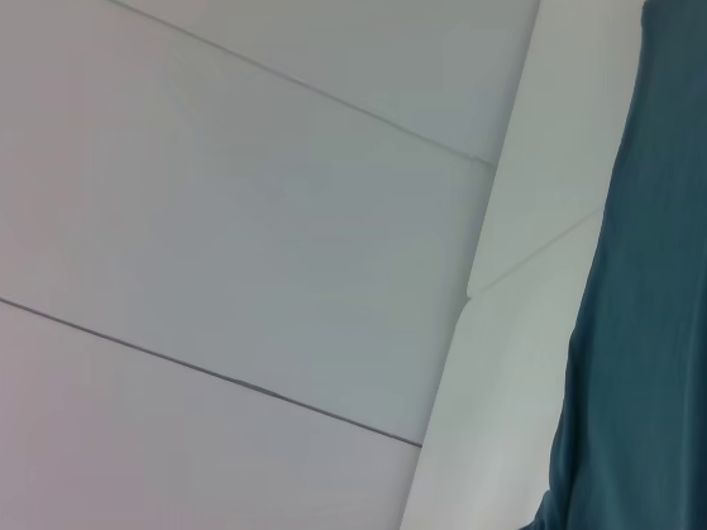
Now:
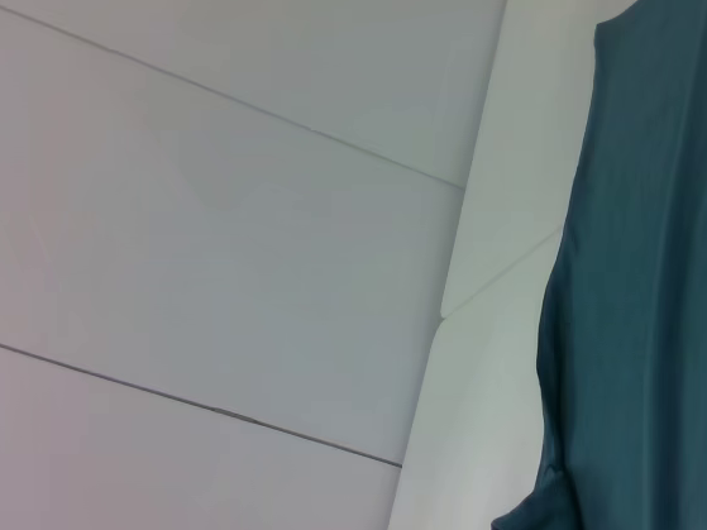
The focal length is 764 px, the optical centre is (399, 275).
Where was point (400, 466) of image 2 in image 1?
[420, 446]
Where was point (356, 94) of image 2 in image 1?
[388, 67]
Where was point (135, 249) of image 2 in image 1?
[162, 217]
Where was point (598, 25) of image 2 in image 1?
[646, 2]
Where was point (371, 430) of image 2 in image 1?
[391, 409]
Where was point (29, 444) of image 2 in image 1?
[51, 408]
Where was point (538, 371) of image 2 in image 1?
[569, 357]
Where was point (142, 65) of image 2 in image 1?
[173, 30]
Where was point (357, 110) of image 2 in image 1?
[389, 84]
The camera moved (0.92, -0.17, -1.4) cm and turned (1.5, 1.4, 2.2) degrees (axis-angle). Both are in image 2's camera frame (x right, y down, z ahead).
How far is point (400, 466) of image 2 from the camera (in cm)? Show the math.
In image 1: (420, 446)
Lens distortion: small
Without the rotation = (420, 446) rotated by (-1.5, -1.4, -2.2) degrees = (408, 466)
Disparity in x = 408 - 400 = 8 px, too small to triangulate
Depth by eye ≈ 90.8 cm
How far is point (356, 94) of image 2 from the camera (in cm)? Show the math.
In image 1: (388, 67)
Lens distortion: small
Without the rotation = (388, 67) rotated by (-1.5, -1.4, -2.2) degrees = (362, 89)
Disparity in x = 362 - 356 = 6 px, too small to triangulate
Depth by eye ≈ 107.2 cm
